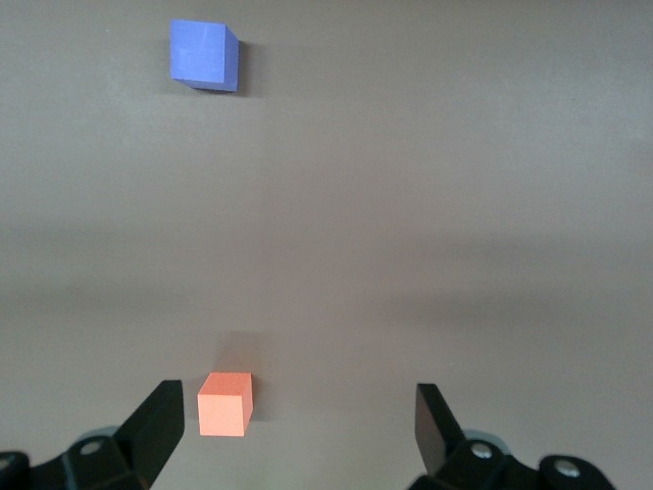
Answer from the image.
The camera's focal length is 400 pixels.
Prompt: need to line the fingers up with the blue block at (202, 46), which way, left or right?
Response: Confirmed: left.

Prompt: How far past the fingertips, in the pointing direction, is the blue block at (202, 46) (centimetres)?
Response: Approximately 29.3cm.

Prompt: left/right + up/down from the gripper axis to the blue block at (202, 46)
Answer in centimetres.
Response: It's 12.4cm left and 24.5cm up.

